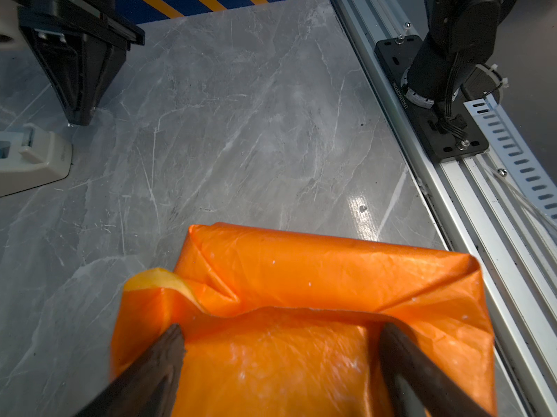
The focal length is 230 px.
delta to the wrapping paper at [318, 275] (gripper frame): Right: 16 mm, up: 10 mm, forward: 22 mm
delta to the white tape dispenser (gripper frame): Left: 293 mm, up: 12 mm, forward: 181 mm
